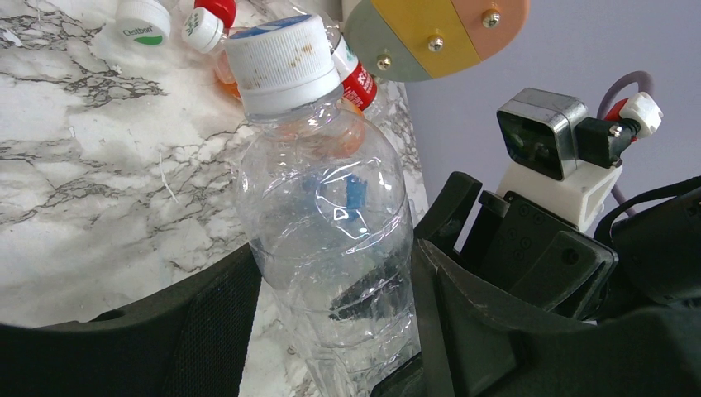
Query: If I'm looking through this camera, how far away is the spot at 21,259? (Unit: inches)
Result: Looks like 7.7 inches.
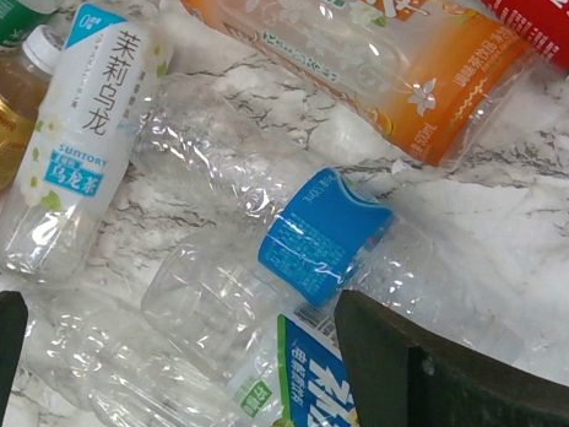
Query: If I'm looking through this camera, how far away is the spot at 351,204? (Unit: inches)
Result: Looks like 9.9 inches.
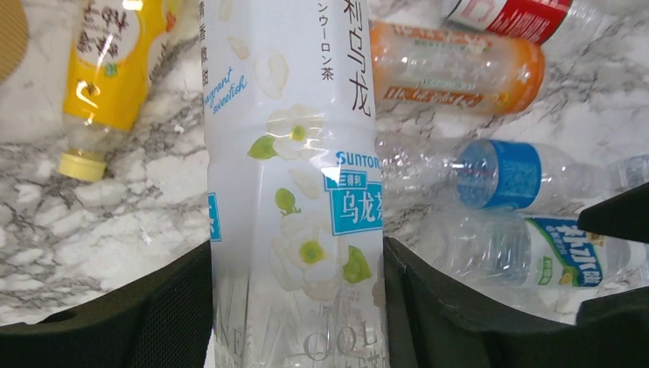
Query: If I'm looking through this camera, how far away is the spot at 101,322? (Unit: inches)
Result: Looks like 2.6 inches.
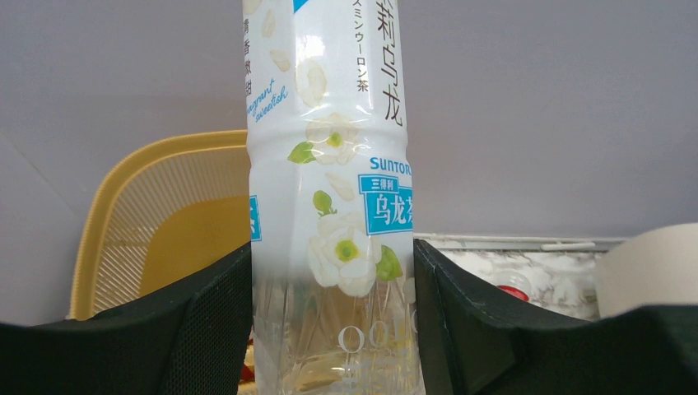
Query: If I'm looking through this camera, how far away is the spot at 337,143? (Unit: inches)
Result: Looks like 4.3 inches.
